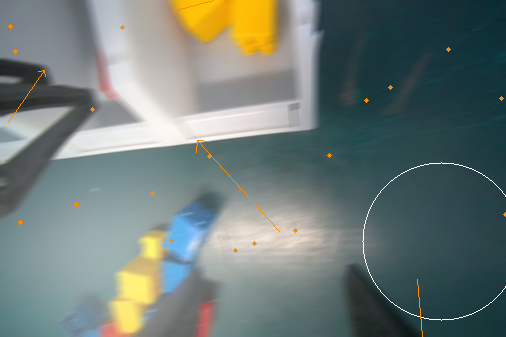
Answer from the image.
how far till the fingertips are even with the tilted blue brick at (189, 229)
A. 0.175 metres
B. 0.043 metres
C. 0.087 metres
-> C.
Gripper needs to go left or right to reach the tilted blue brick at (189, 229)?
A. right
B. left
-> B.
